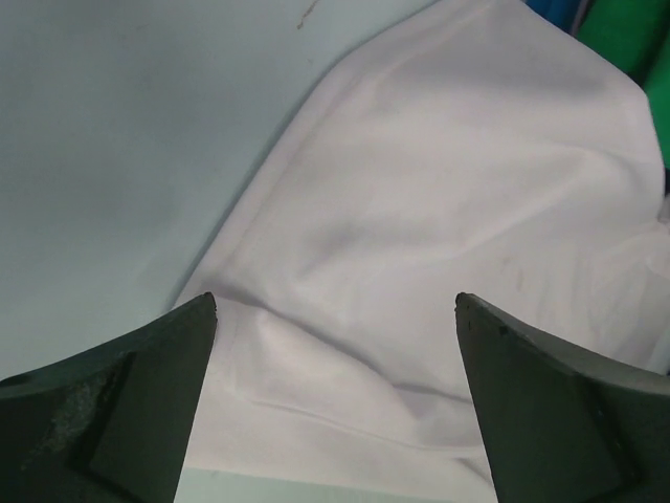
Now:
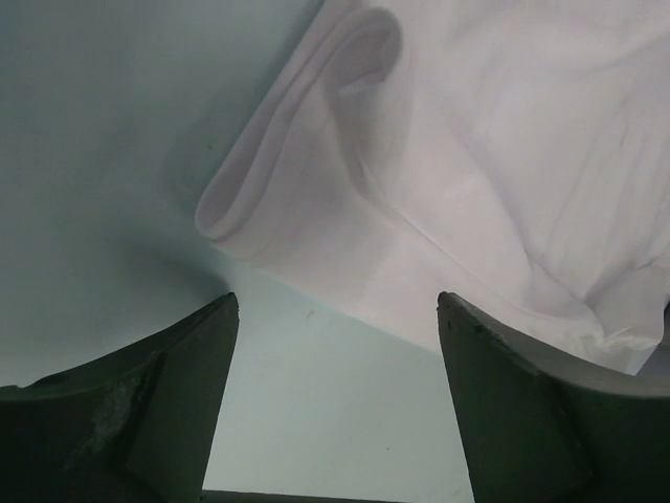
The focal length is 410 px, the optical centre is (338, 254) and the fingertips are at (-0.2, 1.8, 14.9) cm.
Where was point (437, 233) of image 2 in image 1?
[315, 406]
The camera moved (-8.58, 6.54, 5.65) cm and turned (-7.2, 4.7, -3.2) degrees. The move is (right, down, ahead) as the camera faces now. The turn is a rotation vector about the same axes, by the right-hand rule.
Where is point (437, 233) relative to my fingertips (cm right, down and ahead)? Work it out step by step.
In image 1: (315, 406)
Lens distortion: small
Corrected for the turn = (315, 406) rotated by (7.2, -4.7, 3.2) degrees = (276, 348)
Shift in x = 276 - 437 = -161 px
Pixels from centre = 276 - 338 = -62 px
Depth = (focal length · move right - pixels from centre · move ahead) / shift = (410 · (-8.58) - (-62) · 5.65) / (-161) = (-3517.8 - (-350.3)) / (-161) = -3167.5 / (-161) = 19.7 cm
Right of the camera = (x - centre x) · depth / focal length = (437 - 338) · 19.7 / 410 = 4.8 cm
Down from the camera = (y - centre y) · depth / focal length = (233 - 254) · 19.7 / 410 = -1.0 cm
From the fingertips = (right, down, depth) - fingertips = (4.8, -1.0, 19.7) - (-0.2, 1.8, 14.9) = (5.0, -2.8, 4.8) cm
Would closing now pinch that exact spot? no
